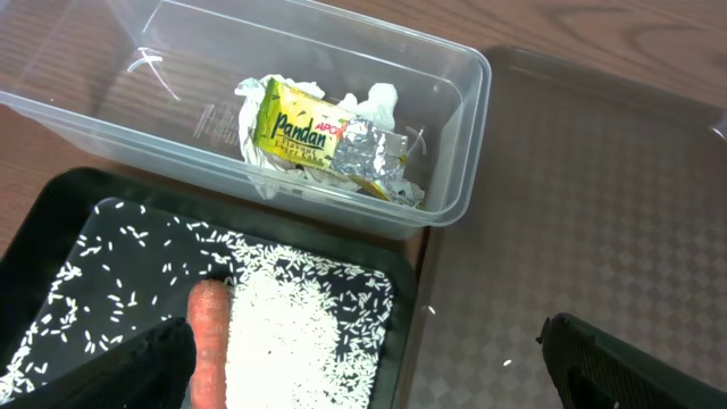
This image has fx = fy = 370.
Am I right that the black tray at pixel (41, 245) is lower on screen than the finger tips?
No.
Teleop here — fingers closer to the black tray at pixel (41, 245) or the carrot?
Pretty sure it's the carrot.
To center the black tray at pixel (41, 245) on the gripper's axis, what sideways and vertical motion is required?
Go 22.9 cm to the left and 6.7 cm down.
